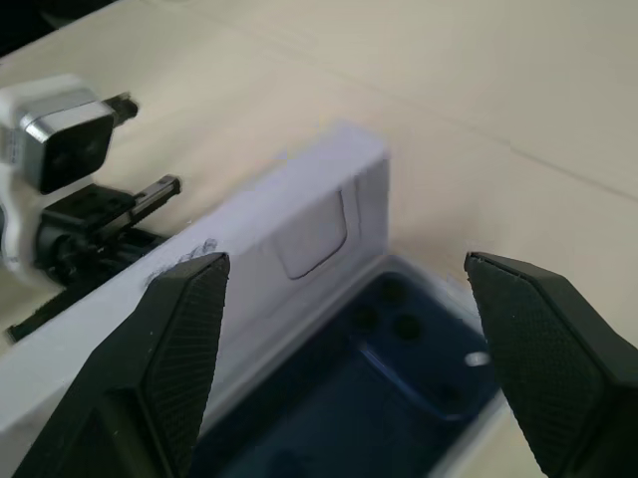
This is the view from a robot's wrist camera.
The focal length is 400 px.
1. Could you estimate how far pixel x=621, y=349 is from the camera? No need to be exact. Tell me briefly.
The camera is separated from pixel x=621, y=349 by 0.06m.
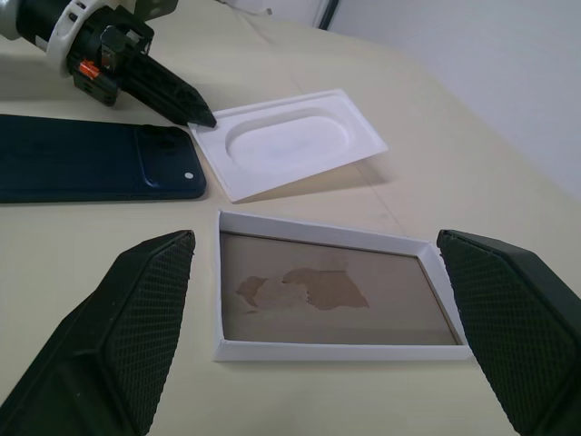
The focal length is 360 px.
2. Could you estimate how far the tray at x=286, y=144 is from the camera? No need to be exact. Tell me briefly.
The camera is separated from the tray at x=286, y=144 by 0.34m.
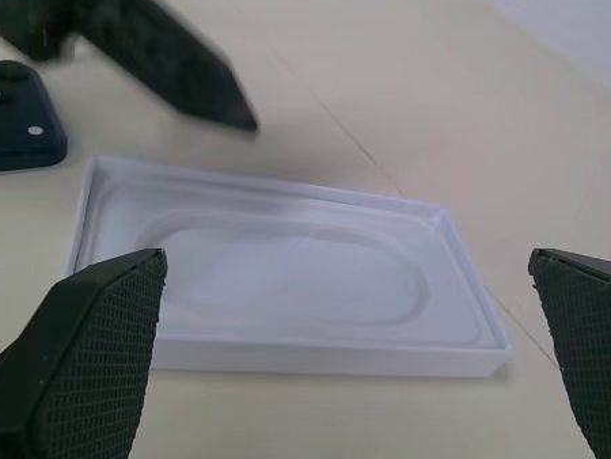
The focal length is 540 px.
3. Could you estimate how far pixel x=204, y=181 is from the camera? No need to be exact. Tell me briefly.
The camera is separated from pixel x=204, y=181 by 0.26m.
